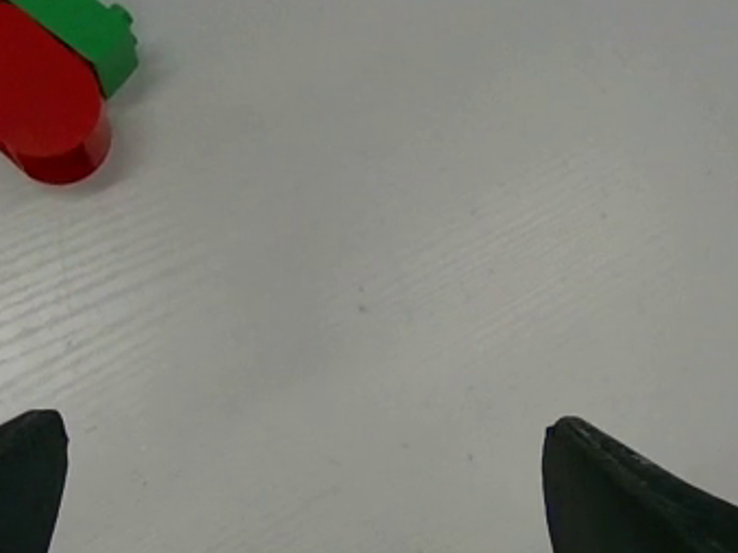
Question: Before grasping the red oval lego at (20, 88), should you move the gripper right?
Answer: No.

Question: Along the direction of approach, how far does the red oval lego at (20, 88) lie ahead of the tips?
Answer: Around 16.1 centimeters.

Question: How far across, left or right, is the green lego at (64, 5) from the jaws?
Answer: Left: 8.6 centimeters.

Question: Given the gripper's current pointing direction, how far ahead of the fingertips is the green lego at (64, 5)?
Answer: Around 18.9 centimeters.

